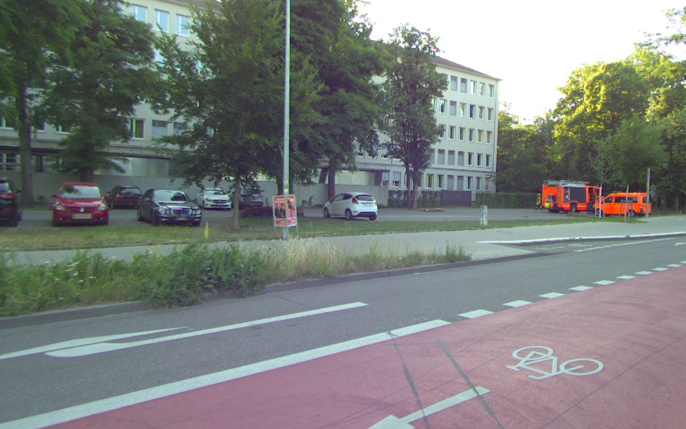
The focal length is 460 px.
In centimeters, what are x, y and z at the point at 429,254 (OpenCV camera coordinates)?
(205, 91, 1084)

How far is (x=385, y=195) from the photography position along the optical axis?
44.4m

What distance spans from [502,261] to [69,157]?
27.6m

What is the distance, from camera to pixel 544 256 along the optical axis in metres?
12.5

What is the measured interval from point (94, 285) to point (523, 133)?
76576mm

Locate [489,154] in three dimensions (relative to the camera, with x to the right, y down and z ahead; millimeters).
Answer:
(21212, -8312, 65246)

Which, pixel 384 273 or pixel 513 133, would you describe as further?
pixel 513 133

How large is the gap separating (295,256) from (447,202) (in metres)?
42.8

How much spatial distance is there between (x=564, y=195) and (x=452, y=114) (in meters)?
21.1

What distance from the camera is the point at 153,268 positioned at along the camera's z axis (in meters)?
7.51

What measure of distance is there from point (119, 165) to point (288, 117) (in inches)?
920

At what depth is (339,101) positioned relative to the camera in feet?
70.2

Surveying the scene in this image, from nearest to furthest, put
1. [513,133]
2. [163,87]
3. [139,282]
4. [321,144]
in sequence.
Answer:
[139,282] → [163,87] → [321,144] → [513,133]

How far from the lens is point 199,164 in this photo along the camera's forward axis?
1520 centimetres

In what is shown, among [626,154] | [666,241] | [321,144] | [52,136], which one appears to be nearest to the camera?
[666,241]

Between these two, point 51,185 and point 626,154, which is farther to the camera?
point 51,185

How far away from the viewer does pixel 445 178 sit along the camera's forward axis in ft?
199

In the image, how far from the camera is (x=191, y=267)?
7.25 m

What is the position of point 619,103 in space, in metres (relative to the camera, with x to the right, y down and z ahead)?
(32.50, -12.58, 51.98)

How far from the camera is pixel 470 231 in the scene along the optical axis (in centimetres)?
1742

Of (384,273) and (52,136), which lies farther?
(52,136)

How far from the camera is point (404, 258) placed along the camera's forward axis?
10.1 metres

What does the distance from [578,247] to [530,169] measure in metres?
47.8
